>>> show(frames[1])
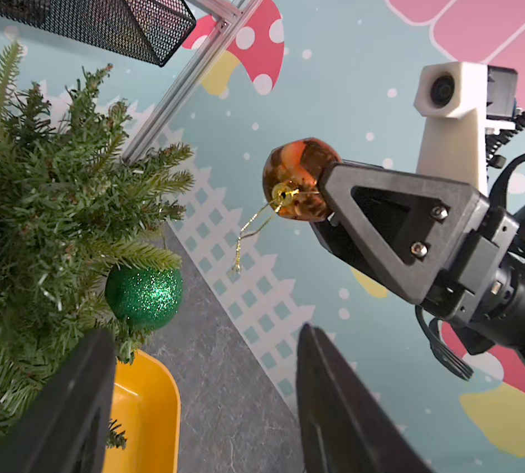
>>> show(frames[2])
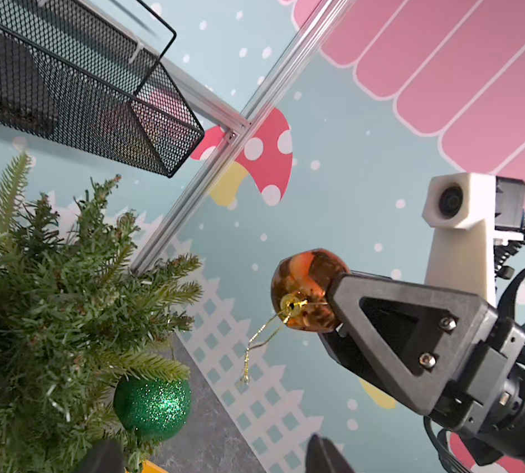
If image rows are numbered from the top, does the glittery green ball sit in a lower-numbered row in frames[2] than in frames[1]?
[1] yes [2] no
2
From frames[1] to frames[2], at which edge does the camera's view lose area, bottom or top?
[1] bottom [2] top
1
